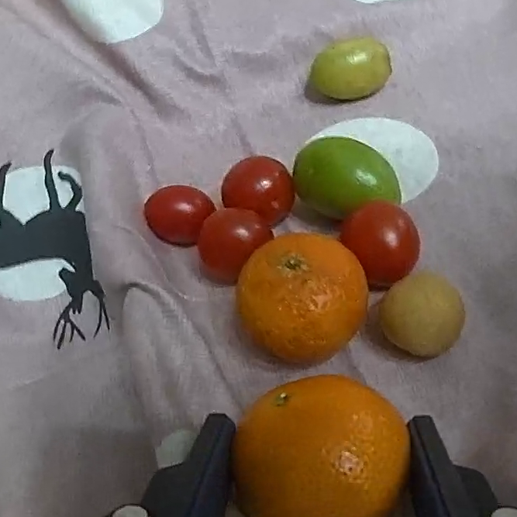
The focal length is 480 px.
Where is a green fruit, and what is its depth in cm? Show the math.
Position in the image: (339, 174)
Edge pixels: (295, 187), (388, 163)
Size in pixels = √((388 - 295)² + (187 - 163)²) = 96 px
Physical size ≈ 3.8 cm
Depth = focal length × physical size / size in pixels = 480 × 3.8 / 96 = 19.0 cm
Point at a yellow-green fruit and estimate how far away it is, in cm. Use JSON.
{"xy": [352, 70], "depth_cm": 23.1}
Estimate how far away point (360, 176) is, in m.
0.18
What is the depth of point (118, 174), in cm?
18.4
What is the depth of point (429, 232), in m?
0.18
